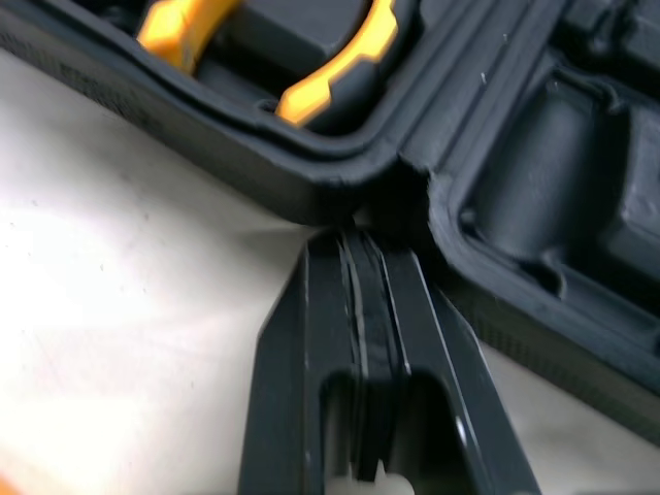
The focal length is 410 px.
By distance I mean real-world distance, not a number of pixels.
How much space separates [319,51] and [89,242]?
0.221 ft

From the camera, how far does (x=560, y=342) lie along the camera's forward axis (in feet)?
0.220

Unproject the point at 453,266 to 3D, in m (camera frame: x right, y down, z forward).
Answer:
(0.020, 0.003, 0.067)

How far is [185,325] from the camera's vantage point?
87 mm

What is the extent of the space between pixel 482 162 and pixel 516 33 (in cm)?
4.0

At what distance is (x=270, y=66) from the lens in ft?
0.309

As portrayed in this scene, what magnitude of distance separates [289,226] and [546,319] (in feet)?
0.182

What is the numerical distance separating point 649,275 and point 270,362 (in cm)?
7.5

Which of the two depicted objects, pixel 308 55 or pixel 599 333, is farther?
pixel 308 55

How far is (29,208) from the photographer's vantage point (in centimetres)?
9.3

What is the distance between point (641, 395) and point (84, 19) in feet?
0.409

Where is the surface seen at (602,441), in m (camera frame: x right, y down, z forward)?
(0.060, 0.043, 0.088)

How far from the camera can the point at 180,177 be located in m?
0.098

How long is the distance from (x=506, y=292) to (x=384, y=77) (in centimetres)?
5.3

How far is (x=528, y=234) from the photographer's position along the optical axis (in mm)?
87

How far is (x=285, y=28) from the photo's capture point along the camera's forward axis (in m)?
0.088

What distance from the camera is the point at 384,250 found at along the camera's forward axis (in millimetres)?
75

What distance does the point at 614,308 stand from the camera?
80 mm

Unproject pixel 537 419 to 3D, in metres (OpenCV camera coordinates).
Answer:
(0.046, 0.038, 0.088)

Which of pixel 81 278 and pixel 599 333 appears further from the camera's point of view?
pixel 81 278
